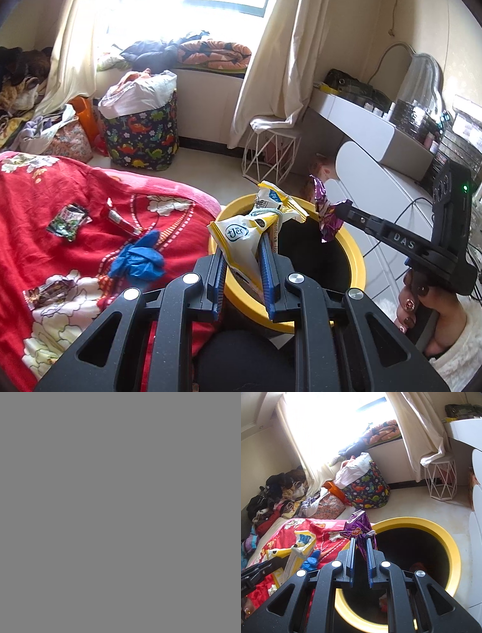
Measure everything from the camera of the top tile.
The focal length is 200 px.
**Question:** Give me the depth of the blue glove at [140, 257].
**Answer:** Approximately 0.203 m

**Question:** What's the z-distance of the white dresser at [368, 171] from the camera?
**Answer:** Approximately 0.581 m

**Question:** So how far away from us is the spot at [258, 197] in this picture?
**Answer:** Approximately 0.164 m

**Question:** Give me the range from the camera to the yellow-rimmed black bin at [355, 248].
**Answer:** Approximately 0.319 m

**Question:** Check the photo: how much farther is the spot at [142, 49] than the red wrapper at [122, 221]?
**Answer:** Approximately 0.804 m

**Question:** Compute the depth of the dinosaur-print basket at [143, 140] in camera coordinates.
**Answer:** Approximately 1.037 m

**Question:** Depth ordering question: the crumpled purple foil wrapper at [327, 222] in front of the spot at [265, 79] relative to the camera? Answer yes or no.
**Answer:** Yes

